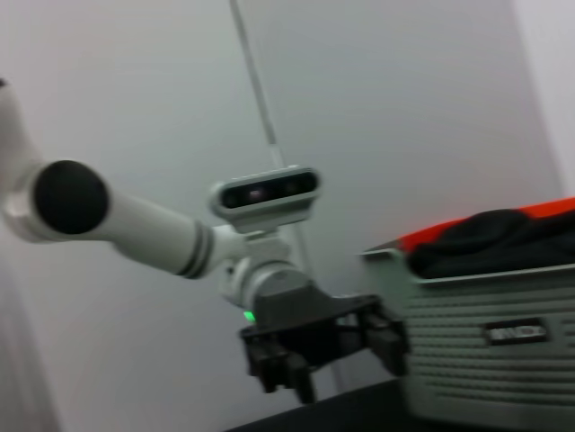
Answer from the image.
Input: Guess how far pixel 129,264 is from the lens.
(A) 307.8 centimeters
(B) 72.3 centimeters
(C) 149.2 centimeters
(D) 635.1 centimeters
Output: (B)
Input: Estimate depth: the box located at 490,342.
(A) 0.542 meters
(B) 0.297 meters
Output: (A)
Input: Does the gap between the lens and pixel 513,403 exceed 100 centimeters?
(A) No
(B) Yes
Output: (A)
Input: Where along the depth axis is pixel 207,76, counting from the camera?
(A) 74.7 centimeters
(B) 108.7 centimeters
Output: (A)
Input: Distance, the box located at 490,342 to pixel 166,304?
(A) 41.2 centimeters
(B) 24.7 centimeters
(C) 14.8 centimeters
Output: (A)
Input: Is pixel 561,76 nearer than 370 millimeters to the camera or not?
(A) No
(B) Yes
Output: (A)
